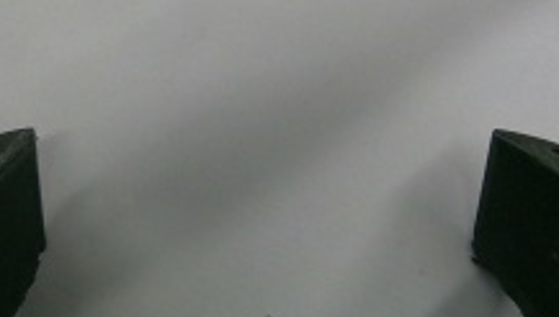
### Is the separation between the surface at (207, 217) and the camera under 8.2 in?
yes

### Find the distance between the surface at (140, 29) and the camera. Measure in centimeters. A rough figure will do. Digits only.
13

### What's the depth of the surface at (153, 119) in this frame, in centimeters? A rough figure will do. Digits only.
12

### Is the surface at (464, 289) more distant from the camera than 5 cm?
yes

